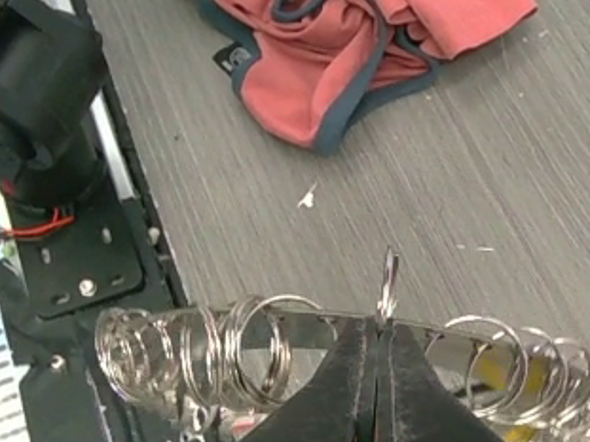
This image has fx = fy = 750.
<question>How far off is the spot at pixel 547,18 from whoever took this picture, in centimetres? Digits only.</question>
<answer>59.8</answer>
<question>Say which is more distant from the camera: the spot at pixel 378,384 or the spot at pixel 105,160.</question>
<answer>spot at pixel 105,160</answer>
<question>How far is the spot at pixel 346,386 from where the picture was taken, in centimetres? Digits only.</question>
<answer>10.4</answer>
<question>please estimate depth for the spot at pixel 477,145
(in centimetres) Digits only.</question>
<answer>54.3</answer>
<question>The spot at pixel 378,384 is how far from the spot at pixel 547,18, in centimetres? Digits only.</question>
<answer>56.3</answer>
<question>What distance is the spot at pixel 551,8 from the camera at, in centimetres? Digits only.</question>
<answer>60.2</answer>
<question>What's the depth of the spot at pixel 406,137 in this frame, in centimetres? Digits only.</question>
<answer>54.8</answer>
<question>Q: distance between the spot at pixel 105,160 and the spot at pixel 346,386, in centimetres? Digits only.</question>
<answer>46.1</answer>
